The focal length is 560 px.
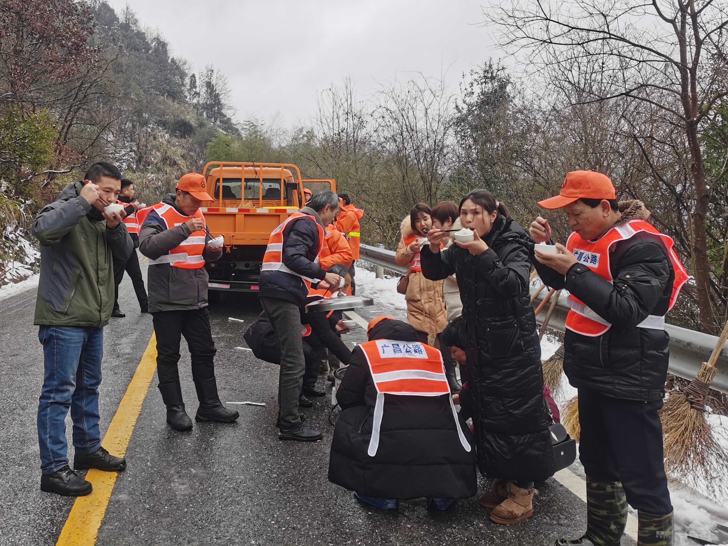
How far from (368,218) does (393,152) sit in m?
2.43

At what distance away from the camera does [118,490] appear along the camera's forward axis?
10.8ft

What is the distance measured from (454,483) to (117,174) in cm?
274

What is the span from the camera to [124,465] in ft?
11.7

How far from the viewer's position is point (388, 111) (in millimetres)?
13435

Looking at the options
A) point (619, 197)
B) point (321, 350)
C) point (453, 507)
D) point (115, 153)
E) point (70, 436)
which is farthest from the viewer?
point (115, 153)

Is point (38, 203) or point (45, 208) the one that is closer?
point (45, 208)

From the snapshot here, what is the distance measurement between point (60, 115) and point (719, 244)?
854 inches

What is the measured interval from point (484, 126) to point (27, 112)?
1108 centimetres

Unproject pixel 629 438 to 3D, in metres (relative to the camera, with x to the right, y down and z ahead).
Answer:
(1.15, 0.72, 2.40)

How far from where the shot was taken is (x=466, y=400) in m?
3.40

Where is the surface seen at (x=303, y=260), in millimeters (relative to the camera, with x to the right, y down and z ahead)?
(-438, -90, 4120)

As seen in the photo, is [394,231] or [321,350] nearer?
[321,350]

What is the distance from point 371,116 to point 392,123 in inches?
82.6

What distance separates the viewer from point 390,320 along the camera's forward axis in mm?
3380

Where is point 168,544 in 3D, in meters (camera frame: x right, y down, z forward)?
(-0.95, 1.32, 2.74)

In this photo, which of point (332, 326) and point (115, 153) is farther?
point (115, 153)

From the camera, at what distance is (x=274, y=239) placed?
14.1 feet

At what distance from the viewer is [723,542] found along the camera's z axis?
2.69m

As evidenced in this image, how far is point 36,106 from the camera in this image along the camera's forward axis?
17185 mm

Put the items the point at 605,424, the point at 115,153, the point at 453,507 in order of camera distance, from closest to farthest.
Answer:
the point at 605,424 → the point at 453,507 → the point at 115,153

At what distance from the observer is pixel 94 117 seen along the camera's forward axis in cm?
2316

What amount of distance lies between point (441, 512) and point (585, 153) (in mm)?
5687
